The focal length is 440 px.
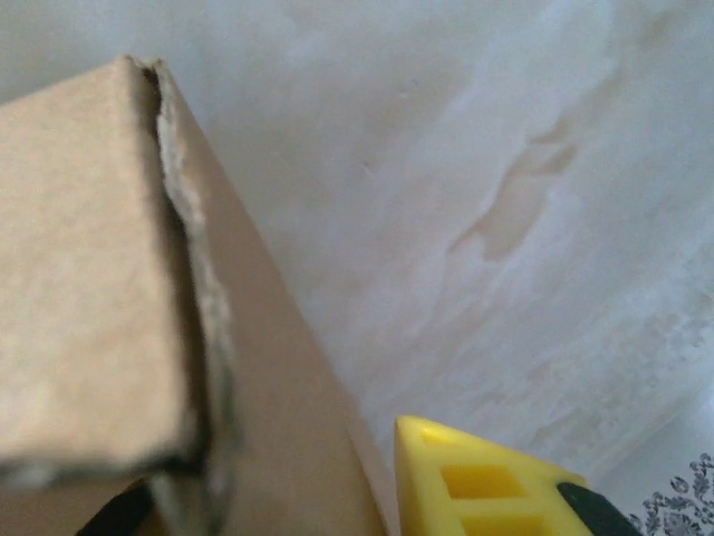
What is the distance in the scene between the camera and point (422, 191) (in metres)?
0.106

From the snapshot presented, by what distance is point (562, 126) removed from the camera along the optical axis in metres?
0.115

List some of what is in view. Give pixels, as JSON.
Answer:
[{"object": "box wall", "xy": [102, 303]}]

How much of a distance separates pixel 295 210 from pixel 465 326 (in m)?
0.084

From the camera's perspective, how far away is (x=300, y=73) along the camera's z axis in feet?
0.251

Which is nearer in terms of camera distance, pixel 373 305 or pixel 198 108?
pixel 198 108

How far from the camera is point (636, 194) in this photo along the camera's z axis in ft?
0.498

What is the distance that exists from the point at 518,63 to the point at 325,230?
0.185ft

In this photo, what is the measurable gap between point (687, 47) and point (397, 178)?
0.092 meters

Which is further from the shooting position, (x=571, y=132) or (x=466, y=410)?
(x=466, y=410)

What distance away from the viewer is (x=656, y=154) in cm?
14.2

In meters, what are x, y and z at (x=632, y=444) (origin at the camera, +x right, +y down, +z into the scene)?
(0.268, 0.168, 0.424)

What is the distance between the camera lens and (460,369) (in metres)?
0.168

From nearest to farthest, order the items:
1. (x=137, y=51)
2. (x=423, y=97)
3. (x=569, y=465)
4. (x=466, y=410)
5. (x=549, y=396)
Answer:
1. (x=137, y=51)
2. (x=423, y=97)
3. (x=466, y=410)
4. (x=549, y=396)
5. (x=569, y=465)

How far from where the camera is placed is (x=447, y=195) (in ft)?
0.363

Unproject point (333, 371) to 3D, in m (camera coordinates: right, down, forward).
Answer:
(-0.007, 0.029, 0.131)

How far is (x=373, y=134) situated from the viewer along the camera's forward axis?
0.090 m

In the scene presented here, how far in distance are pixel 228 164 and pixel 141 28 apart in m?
0.025
